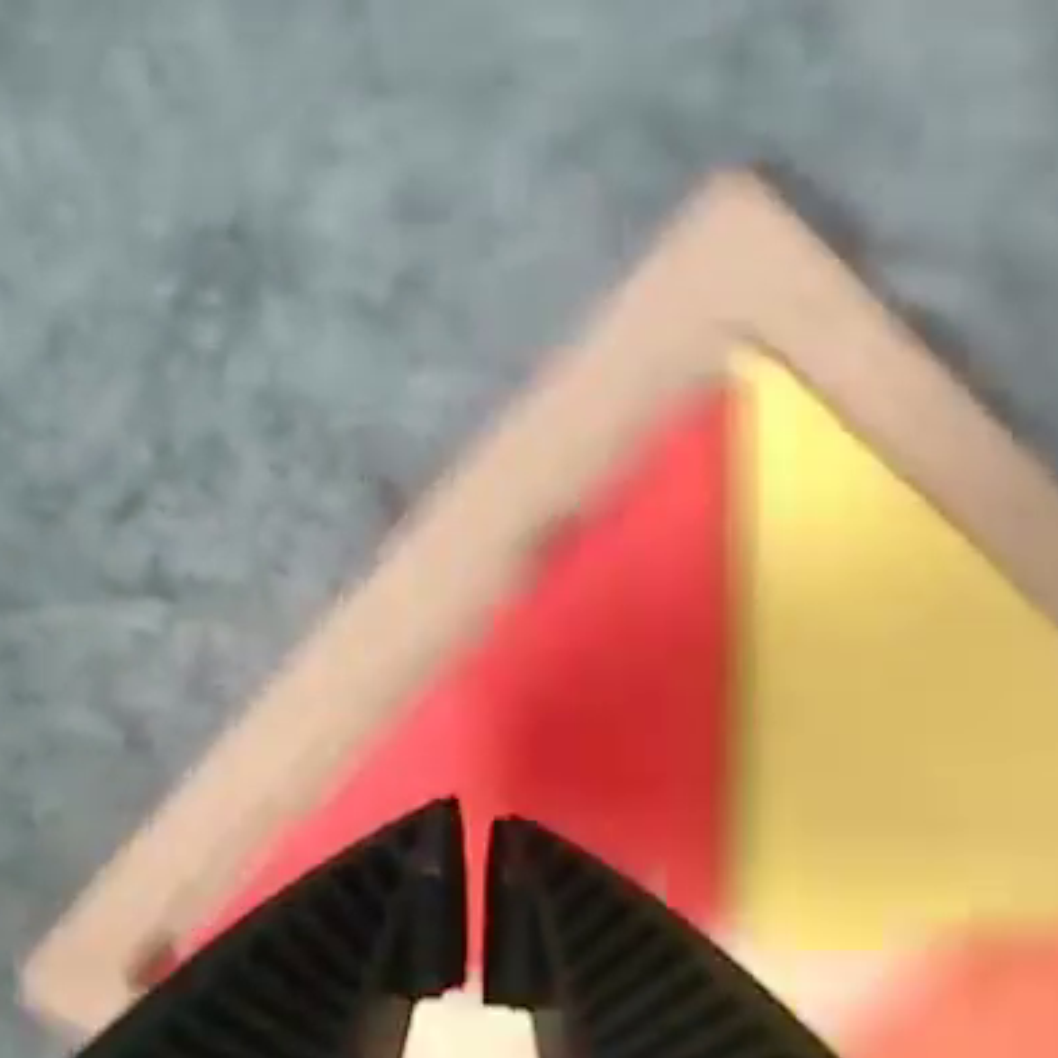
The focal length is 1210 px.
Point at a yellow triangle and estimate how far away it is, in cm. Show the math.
Pixel: (948, 770)
Endpoints: (748, 932), (1048, 618)
Span in the image = √((1048 − 748)² + (932 − 618)²) = 434 px
Physical span ≈ 5.0 cm
Depth = focal length × physical span ÷ span in the image = 1210 × 5.0 ÷ 434 = 13.9 cm
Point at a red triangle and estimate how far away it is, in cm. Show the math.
Pixel: (581, 716)
Endpoints: (458, 659), (718, 895)
Span in the image = √((718 − 458)² + (895 − 659)²) = 351 px
Physical span ≈ 4.3 cm
Depth = focal length × physical span ÷ span in the image = 1210 × 4.3 ÷ 351 = 14.8 cm
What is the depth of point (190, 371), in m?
0.13
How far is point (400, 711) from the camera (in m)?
0.14
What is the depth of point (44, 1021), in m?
0.16
